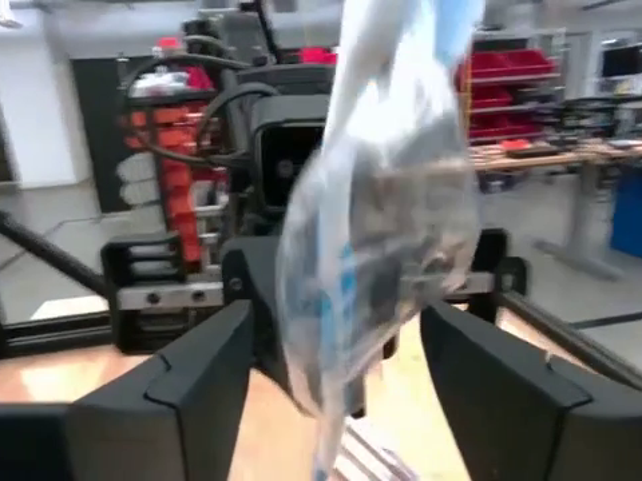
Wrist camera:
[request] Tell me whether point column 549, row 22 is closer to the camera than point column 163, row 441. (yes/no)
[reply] No
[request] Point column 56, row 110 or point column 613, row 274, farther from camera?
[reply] Point column 56, row 110
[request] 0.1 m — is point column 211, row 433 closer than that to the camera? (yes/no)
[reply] Yes
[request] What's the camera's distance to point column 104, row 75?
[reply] Approx. 4.14 m
